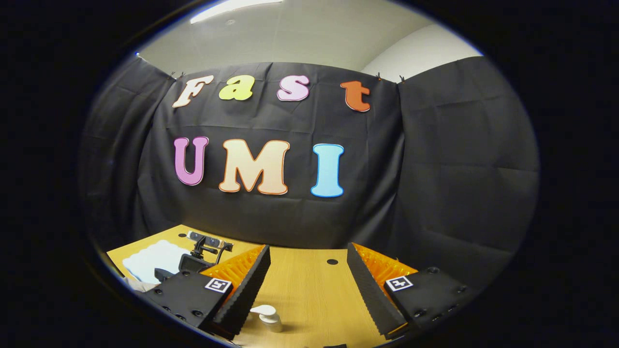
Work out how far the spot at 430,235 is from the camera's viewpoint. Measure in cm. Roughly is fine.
59 centimeters

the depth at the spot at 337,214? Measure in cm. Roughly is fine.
86 centimeters

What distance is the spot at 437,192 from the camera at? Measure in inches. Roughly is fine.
24 inches

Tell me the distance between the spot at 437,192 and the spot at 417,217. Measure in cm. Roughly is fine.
20 centimeters

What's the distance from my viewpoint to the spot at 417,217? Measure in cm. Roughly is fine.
71 centimeters

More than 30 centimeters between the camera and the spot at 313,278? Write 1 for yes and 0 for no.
1

